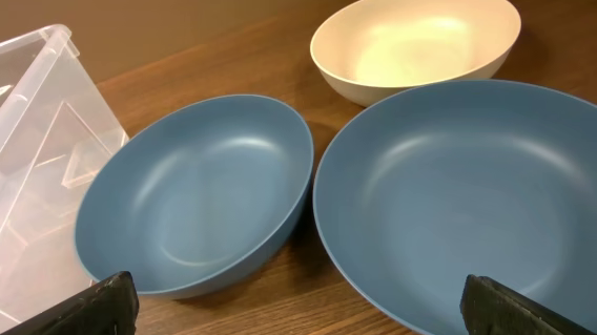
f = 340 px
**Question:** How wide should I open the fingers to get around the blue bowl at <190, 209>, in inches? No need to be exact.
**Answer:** 8 inches

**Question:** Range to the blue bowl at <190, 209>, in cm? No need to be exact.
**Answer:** 31 centimeters

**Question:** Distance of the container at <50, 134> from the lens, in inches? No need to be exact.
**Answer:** 11 inches

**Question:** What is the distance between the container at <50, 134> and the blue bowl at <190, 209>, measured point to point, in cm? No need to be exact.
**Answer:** 13 centimeters

